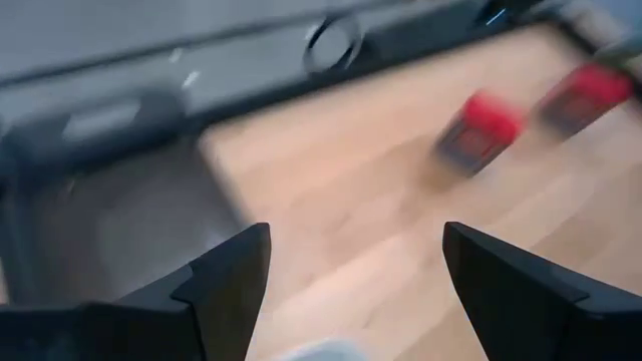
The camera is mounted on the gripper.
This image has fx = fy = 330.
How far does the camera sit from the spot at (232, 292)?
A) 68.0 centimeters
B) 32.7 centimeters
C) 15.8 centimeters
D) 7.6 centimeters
D
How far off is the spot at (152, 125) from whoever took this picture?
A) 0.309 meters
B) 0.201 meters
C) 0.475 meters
A
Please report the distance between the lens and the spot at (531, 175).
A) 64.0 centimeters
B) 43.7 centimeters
B
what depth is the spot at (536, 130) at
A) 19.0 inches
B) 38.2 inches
A
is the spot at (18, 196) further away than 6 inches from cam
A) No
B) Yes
B
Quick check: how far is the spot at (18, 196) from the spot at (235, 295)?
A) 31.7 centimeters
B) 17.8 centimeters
A
